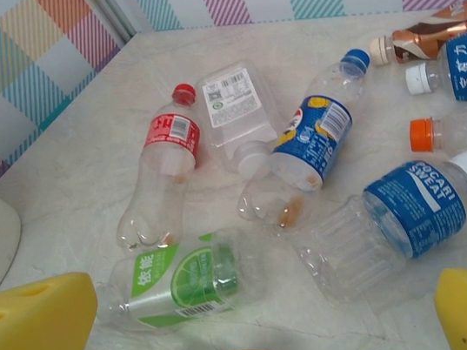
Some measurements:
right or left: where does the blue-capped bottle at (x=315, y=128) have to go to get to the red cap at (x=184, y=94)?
left

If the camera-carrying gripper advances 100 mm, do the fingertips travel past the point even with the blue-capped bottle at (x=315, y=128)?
no

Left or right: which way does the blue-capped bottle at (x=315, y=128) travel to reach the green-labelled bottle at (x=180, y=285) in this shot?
left

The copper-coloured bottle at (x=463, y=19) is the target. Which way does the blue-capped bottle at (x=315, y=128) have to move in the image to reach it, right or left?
right

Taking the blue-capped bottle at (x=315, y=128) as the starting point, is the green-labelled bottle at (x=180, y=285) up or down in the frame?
down

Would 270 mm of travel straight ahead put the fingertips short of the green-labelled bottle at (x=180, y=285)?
no

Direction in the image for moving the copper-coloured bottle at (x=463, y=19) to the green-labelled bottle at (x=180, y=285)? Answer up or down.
down

